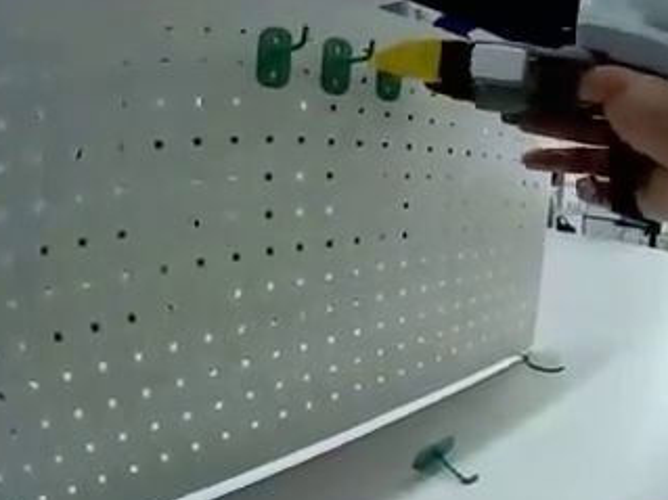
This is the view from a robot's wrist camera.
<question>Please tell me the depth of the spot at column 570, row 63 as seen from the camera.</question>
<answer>Approx. 207 mm</answer>
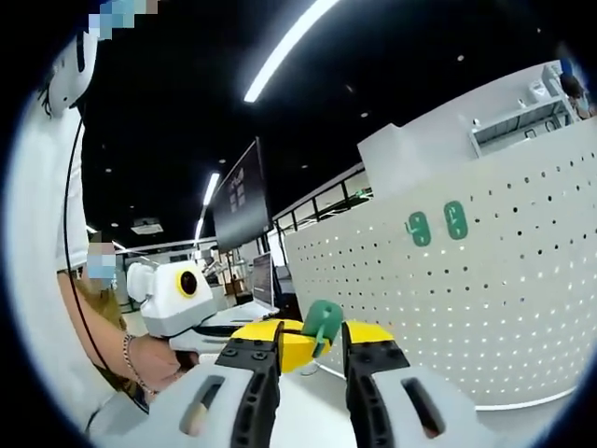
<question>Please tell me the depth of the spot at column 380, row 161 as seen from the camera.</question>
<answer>Approx. 2672 mm</answer>
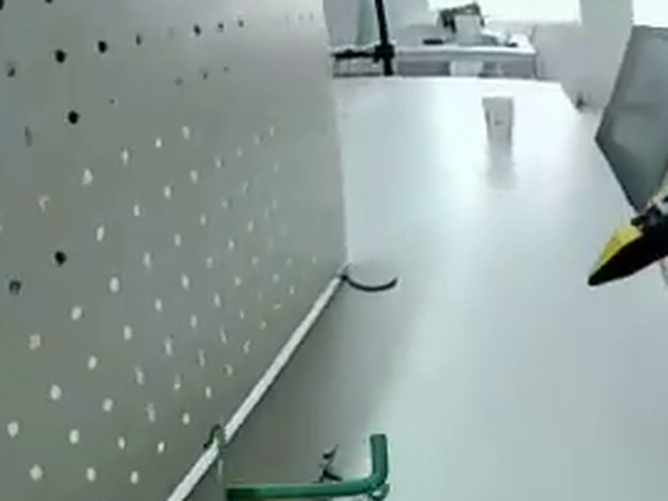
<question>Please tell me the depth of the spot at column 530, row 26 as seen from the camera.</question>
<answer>Approx. 4981 mm</answer>
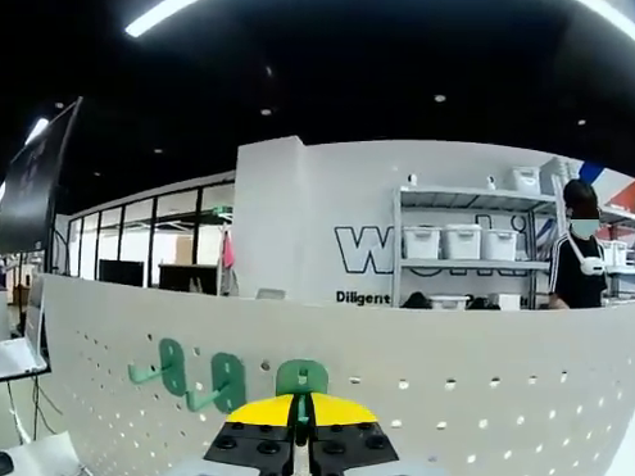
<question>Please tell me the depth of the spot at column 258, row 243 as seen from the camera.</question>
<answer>Approx. 2681 mm</answer>
